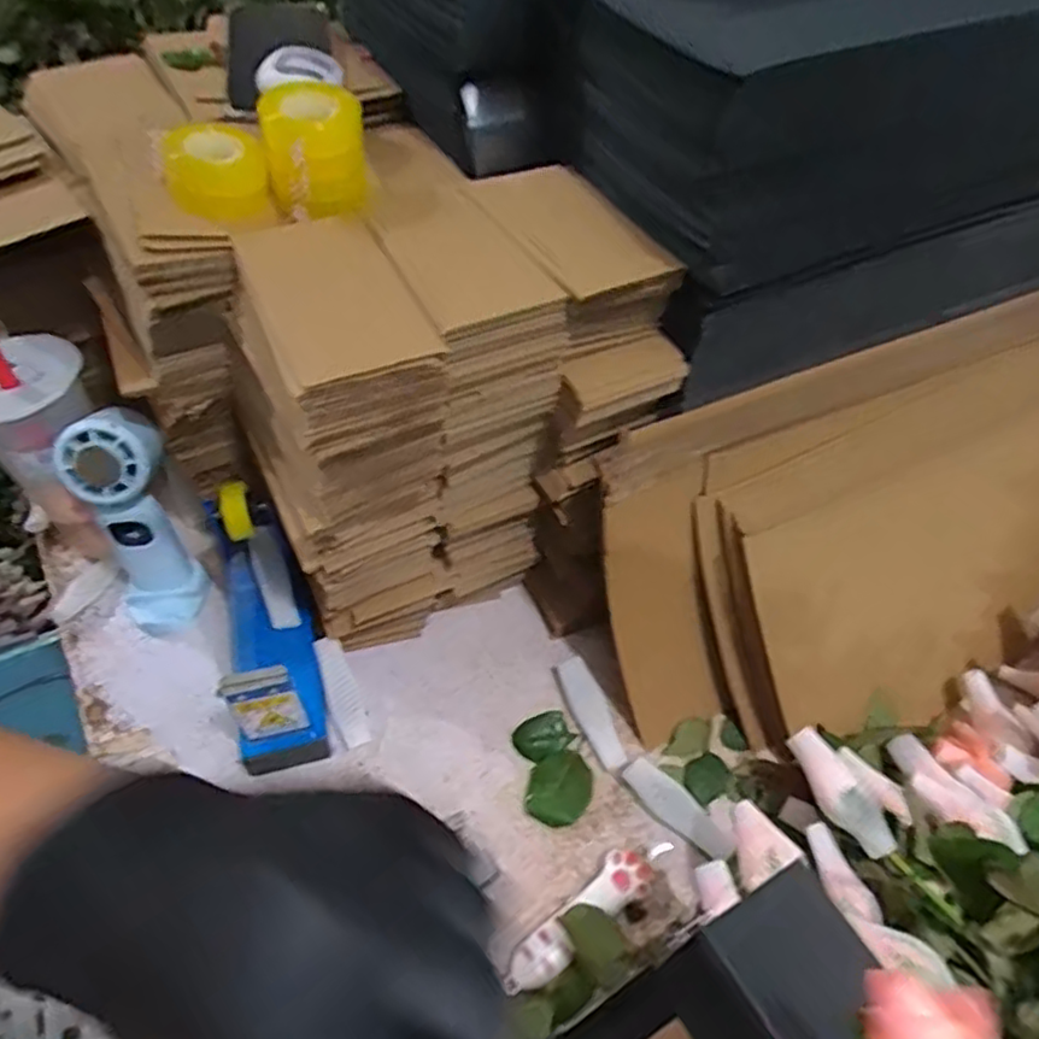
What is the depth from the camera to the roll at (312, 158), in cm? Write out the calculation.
Edge pixels: (312, 81), (312, 218)
True size across the line of sight ≈ 8.9 cm
Apparent size = 218 − 81 = 137 px
Focal length ≈ 760 px
Depth = focal length × true size ÷ apparent size = 760 × 8.9 ÷ 137 = 49.4 cm
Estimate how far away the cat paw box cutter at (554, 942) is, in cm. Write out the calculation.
Edge pixels: (644, 855), (510, 991)
True size across the line of sight ≈ 12.6 cm
Apparent size = √((644 − 510)² + (991 − 855)²) = 191 px
Depth = focal length × true size ÷ apparent size = 760 × 12.6 ÷ 191 = 50.1 cm
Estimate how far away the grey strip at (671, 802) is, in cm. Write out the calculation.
Edge pixels: (625, 767), (733, 853)
True size across the line of sight ≈ 10.0 cm
Apparent size = √((733 − 625)² + (853 − 767)²) = 138 px
Depth = focal length × true size ÷ apparent size = 760 × 10.0 ÷ 138 = 55.1 cm
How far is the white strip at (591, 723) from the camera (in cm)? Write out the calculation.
Edge pixels: (565, 660), (621, 772)
True size across the line of sight ≈ 9.7 cm
Apparent size = √((621 − 565)² + (772 − 660)²) = 125 px
Depth = focal length × true size ÷ apparent size = 760 × 9.7 ÷ 125 = 59.0 cm
